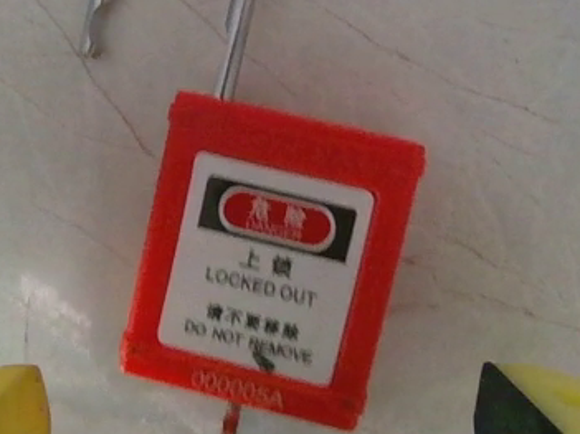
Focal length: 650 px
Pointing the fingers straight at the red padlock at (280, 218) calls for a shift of 0 cm right and 2 cm up.
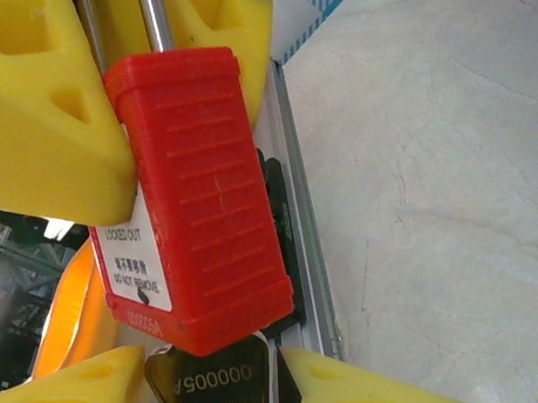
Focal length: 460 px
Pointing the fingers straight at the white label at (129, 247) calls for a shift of 1 cm left and 3 cm up.
